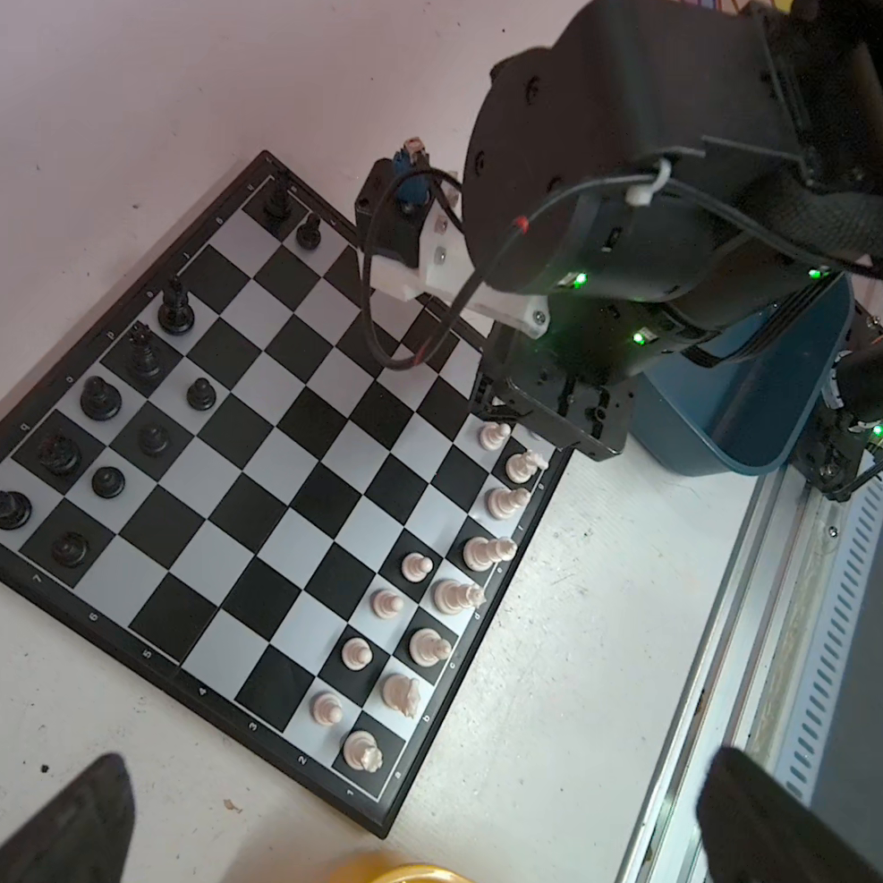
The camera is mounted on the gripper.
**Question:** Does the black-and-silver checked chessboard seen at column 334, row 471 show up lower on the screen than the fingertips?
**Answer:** no

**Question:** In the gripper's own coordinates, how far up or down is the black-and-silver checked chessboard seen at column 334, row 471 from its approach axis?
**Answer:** down 8.6 cm

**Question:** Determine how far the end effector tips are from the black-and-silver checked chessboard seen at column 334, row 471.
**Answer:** around 27.4 cm

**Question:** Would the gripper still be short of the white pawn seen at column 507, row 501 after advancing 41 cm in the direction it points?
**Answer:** no

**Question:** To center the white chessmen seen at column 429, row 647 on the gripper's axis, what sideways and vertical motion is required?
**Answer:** right 1.3 cm, down 15.9 cm

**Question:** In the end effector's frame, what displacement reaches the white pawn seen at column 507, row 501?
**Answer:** right 6.4 cm, down 11.2 cm, forward 26.6 cm

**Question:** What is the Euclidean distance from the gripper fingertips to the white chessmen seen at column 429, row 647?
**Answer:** around 25.3 cm

